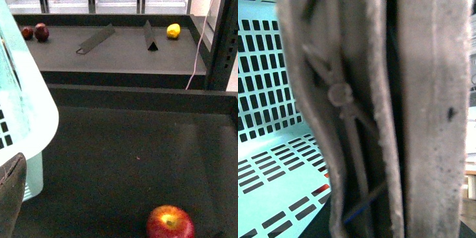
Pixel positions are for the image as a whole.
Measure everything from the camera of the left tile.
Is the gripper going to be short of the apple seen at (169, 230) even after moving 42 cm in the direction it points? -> no
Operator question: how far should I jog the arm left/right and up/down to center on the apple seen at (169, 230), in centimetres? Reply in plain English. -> I'd say 8.9 cm right and 32.4 cm down.
